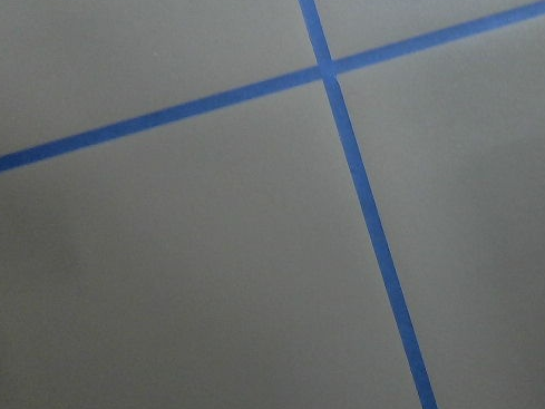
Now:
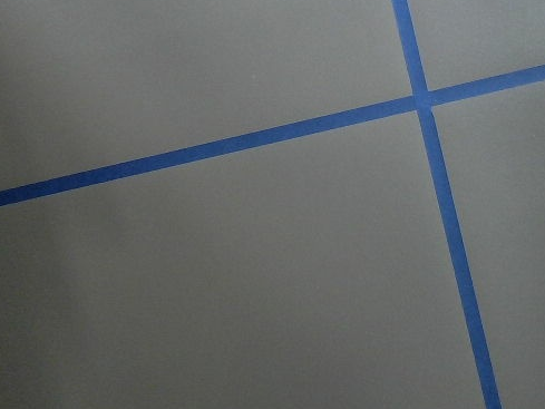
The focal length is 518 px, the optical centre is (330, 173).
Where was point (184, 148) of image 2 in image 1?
[86, 131]
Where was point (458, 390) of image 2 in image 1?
[382, 353]
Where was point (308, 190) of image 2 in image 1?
[218, 165]
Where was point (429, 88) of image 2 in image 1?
[333, 57]
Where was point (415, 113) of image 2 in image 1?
[320, 82]
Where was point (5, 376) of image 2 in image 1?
out of view
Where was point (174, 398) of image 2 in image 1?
[92, 391]
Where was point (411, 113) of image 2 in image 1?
[317, 82]
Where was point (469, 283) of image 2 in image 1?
[385, 246]
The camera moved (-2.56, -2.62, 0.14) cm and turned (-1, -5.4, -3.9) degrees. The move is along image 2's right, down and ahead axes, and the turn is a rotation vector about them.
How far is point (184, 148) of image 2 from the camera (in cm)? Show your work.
Same point in image 1: (86, 131)
Lens distortion: small
Without the rotation = (86, 131) rotated by (1, 5.4, 3.9) degrees = (146, 109)
Shift in y = 109 - 148 = -39 px
Pixels from centre = 109 - 173 = -64 px
Depth = (focal length × move down - pixels from centre × move ahead) / shift = (518 × (-2.62) - (-64) × 0.14) / (-39) = (-1357.16 - (-8.96)) / (-39) = -1348.2 / (-39) = 34.6 cm
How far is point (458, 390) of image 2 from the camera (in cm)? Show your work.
Same point in image 1: (382, 353)
Lens distortion: small
Without the rotation = (382, 353) rotated by (1, 5.4, 3.9) degrees = (419, 350)
Shift in y = 350 - 390 = -40 px
Pixels from centre = 350 - 173 = 177 px
Depth = (focal length × move down - pixels from centre × move ahead) / shift = (518 × (-2.62) - 177 × 0.14) / (-40) = (-1357.16 - 24.78) / (-40) = -1381.94 / (-40) = 34.5 cm
